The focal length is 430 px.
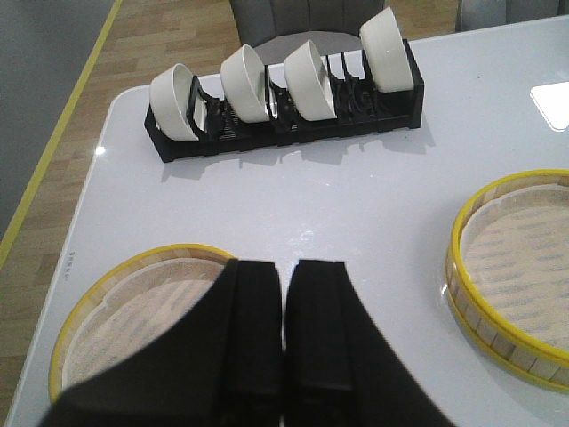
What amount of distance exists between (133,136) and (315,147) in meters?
0.317

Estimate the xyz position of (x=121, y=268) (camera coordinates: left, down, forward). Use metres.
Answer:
(0.186, 0.084, 0.497)

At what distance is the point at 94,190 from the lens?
67.7 centimetres

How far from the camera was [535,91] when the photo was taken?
2.188 feet

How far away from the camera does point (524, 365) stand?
0.399m

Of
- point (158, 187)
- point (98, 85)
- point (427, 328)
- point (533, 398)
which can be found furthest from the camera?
point (98, 85)

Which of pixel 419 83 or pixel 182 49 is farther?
pixel 182 49

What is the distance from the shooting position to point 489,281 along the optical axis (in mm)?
450

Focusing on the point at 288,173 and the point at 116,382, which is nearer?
the point at 116,382

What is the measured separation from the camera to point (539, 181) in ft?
1.624

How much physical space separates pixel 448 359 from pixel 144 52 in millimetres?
2606

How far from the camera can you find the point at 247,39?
53.03 inches

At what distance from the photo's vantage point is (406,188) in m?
0.587

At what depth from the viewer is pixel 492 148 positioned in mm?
608

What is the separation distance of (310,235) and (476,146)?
0.885 ft

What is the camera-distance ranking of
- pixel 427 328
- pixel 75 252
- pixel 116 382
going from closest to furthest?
pixel 116 382 < pixel 427 328 < pixel 75 252

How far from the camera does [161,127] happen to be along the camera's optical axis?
65.1 centimetres

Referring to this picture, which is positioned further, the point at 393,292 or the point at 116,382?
the point at 393,292

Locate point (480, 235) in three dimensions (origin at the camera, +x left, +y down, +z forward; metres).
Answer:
(-0.217, 0.046, 0.486)

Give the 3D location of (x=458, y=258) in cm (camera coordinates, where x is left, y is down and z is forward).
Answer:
(-17.1, 6.4, 43.3)

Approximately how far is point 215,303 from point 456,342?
0.422m

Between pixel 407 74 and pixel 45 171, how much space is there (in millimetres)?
1942

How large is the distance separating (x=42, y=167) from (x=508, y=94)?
6.674 feet
